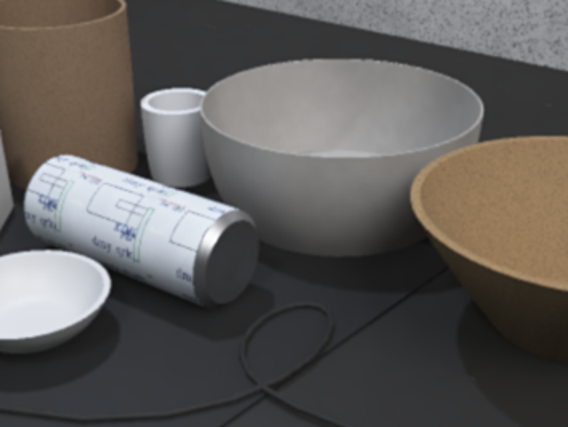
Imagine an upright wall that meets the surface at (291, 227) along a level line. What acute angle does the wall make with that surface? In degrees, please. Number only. 18
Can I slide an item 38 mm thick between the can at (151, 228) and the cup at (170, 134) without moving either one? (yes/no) Yes
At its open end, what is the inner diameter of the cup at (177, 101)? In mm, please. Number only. 39
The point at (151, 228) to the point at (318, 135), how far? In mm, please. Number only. 214
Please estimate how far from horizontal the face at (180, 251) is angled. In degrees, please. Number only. 62
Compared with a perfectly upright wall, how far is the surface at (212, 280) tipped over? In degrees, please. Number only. 0
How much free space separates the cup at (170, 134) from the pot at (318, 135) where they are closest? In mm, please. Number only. 7
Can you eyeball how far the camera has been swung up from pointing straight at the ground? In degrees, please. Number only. 63
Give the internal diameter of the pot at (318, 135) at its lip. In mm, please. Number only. 167
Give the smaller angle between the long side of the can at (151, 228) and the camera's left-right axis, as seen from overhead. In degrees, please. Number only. 35
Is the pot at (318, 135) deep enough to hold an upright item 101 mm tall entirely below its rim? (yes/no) No
